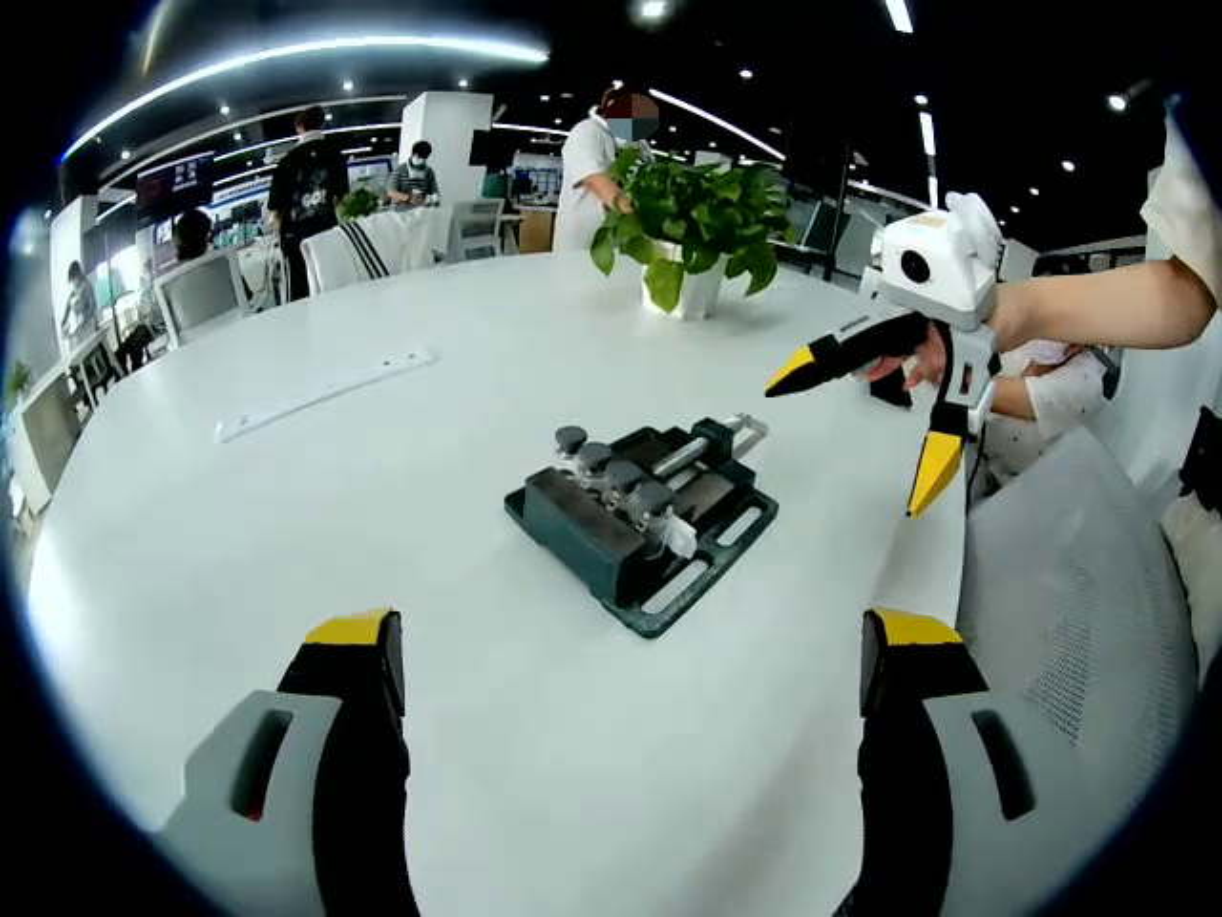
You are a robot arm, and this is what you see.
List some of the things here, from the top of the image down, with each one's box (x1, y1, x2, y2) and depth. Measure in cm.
green potted plant: [590, 147, 789, 319], 56.5 cm
green potted plant: [340, 185, 380, 220], 204.1 cm
white chair: [451, 199, 504, 262], 259.6 cm
dark gray knob: [556, 426, 588, 457], 23.8 cm
dark gray knob: [577, 441, 613, 474], 22.7 cm
dark gray knob: [605, 460, 643, 495], 21.8 cm
dark gray knob: [630, 480, 674, 516], 21.3 cm

